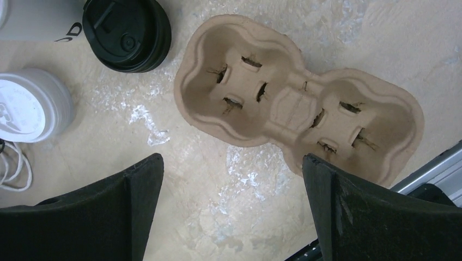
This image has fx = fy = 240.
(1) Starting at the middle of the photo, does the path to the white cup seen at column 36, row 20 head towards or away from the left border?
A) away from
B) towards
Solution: B)
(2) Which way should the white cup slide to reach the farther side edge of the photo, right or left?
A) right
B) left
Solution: A)
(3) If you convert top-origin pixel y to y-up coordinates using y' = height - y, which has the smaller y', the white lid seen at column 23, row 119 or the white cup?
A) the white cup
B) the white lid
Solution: B)
